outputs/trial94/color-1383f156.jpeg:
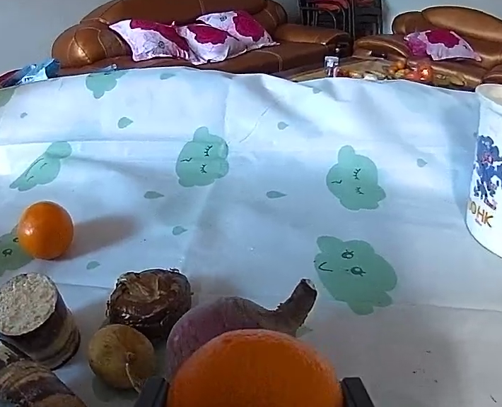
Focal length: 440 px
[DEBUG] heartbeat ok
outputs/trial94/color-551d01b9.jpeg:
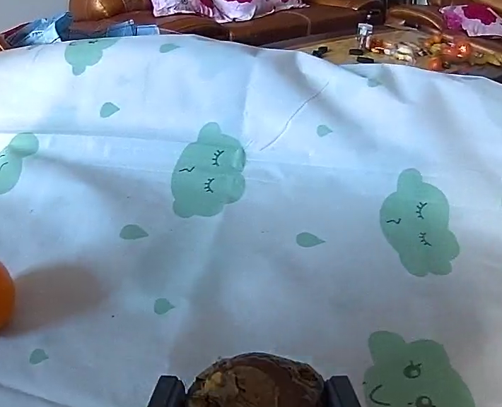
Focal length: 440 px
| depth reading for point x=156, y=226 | 214 mm |
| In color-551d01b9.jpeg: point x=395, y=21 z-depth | 2946 mm |
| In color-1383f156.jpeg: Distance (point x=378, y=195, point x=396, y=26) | 3736 mm |
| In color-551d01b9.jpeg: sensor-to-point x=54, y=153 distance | 267 mm |
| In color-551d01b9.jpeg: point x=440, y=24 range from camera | 2750 mm |
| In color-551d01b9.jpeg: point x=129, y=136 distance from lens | 270 mm |
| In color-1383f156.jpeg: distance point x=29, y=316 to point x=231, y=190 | 181 mm |
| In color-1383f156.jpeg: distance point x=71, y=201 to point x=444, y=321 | 264 mm |
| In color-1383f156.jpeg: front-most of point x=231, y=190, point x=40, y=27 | point x=231, y=190 |
